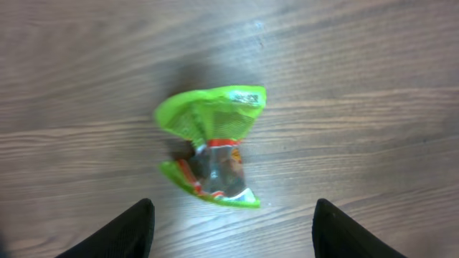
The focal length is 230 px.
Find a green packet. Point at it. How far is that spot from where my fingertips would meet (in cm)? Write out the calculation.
Where the fingertips would meet: at (228, 212), depth ≈ 9.5 cm
Green packet: at (209, 117), depth ≈ 27.5 cm
Forward = object depth - fingertip depth = 27.5 - 9.5 = 18.0 cm
Right of the fingertips ≈ -2.3 cm
Down from the fingertips ≈ -4.8 cm
Straight-line distance = sqrt(forward^2 + right^2 + down^2) = sqrt(18.0^2 + (-2.3)^2 + (-4.8)^2) = 18.8 cm
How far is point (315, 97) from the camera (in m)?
0.32
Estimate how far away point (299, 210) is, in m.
0.37
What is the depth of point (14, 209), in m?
0.33
